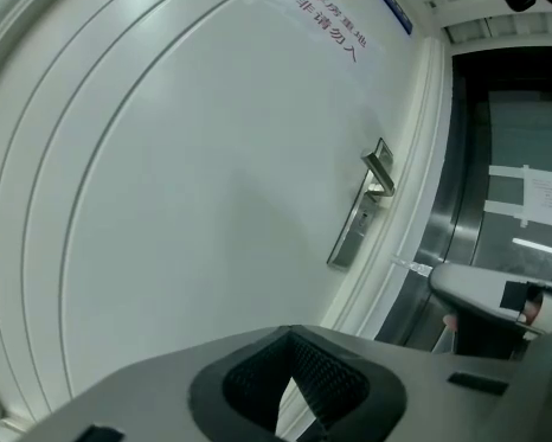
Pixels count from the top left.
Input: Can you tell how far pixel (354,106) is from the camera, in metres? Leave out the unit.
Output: 0.337
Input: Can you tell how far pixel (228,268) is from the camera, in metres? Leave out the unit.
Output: 0.274
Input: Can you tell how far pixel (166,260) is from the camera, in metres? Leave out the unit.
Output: 0.230
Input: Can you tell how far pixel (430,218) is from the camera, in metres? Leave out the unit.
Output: 0.528
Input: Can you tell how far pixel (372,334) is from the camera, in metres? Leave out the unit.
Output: 0.483
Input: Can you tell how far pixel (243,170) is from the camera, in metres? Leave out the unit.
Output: 0.263
